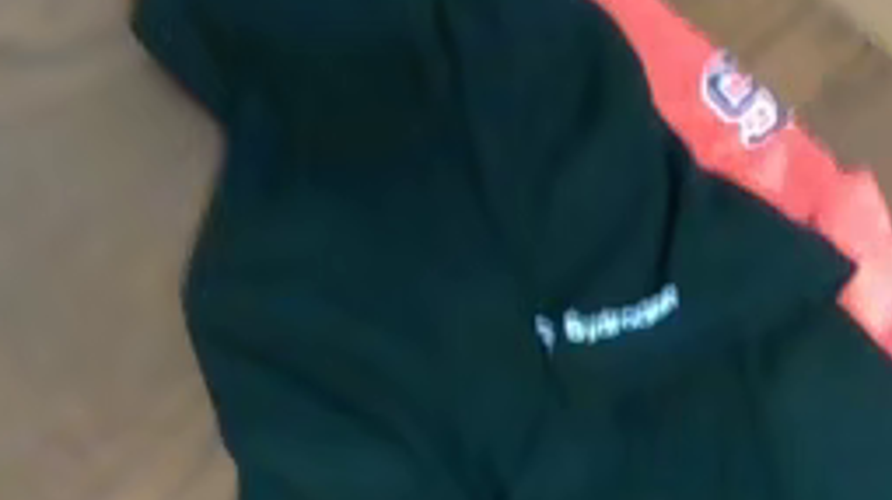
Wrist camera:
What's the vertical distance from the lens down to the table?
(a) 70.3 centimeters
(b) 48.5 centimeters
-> b
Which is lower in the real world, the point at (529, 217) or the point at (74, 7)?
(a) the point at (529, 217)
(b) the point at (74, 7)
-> b
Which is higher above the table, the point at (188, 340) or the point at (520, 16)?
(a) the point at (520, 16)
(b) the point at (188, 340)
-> a
